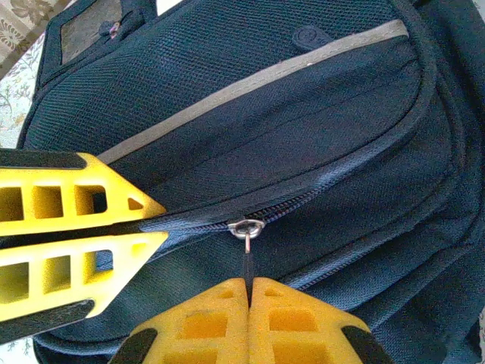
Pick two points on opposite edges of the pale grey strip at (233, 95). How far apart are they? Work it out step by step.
True span: about 15.6 cm
Endpoints: (103, 151), (403, 23)
Apparent span = sqrt((403 - 103)^2 + (151 - 23)^2) = 326 px
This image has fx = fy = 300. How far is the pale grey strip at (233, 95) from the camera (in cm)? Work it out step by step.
Depth = focal length * true span / apparent span = 300 * 15.6 / 326 = 14.4 cm
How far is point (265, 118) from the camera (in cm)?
13.2
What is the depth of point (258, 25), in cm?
14.9
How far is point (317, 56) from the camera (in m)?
0.133
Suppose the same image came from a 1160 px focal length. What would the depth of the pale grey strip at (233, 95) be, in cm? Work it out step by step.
Depth = focal length * true span / apparent span = 1160 * 15.6 / 326 = 55.5 cm
